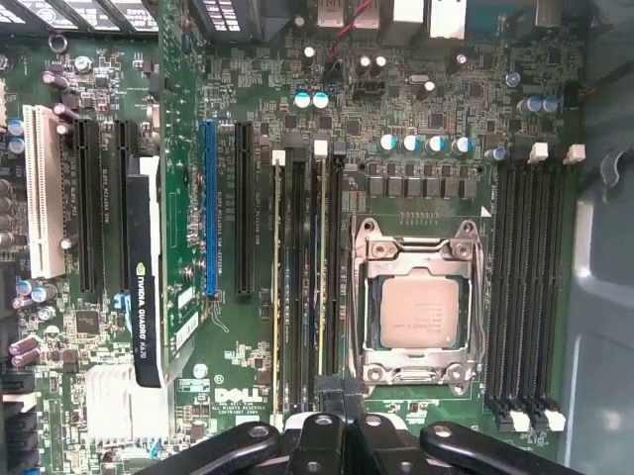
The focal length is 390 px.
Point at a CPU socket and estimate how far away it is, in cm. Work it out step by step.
Location: (417, 324)
Edge pixels: (416, 383), (419, 237)
Size in the image = sqrt((419 - 416)**2 + (383 - 237)**2) = 146 px
True size ~ 8.3 cm
Distance from the camera = focal length * true size / size in the image = 390 * 8.3 / 146 = 22.2 cm
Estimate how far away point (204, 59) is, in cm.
19.3
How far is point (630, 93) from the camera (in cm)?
18.6
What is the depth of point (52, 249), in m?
0.199
